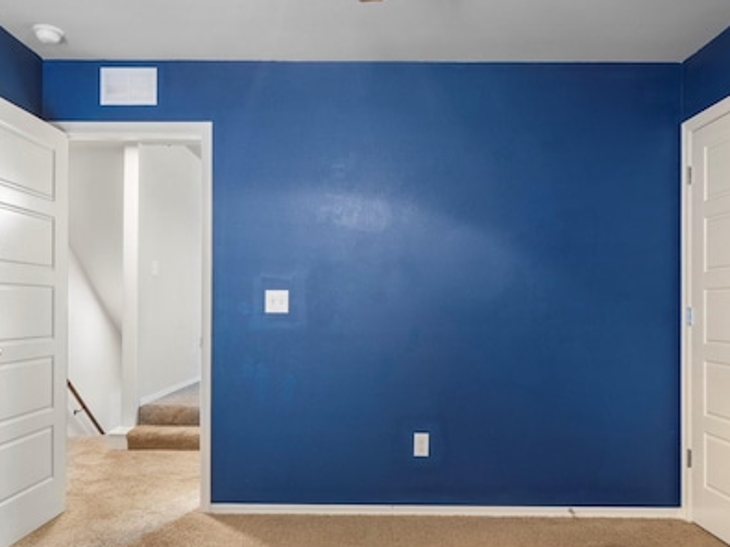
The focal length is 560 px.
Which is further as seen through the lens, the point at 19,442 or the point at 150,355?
the point at 150,355

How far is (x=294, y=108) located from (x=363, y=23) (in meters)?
0.63

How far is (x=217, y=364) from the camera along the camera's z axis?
3.04m

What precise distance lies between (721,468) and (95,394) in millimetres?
4956

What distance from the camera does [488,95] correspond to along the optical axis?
10.3 feet

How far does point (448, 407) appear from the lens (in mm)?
3031

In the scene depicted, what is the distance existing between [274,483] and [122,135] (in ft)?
6.89

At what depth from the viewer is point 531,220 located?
3.09 meters

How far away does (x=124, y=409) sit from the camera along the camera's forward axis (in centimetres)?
453

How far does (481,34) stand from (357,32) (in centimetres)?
61

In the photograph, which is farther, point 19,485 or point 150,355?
point 150,355

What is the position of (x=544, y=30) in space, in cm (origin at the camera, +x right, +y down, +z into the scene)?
(87, -118, 277)

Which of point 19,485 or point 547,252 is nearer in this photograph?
point 19,485

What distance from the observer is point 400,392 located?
9.95ft

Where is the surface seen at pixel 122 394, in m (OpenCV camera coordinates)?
(-1.99, 1.00, 4.54)

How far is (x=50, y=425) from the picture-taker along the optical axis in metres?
2.83

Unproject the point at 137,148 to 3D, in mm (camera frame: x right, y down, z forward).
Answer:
(-1859, -1013, 4607)

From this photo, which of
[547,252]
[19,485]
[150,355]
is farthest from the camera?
[150,355]

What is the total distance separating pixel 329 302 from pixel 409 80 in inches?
51.1

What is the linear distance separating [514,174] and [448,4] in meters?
0.98

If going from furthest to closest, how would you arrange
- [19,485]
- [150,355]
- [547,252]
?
[150,355]
[547,252]
[19,485]

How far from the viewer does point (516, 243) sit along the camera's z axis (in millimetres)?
3078

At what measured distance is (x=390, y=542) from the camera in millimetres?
2608
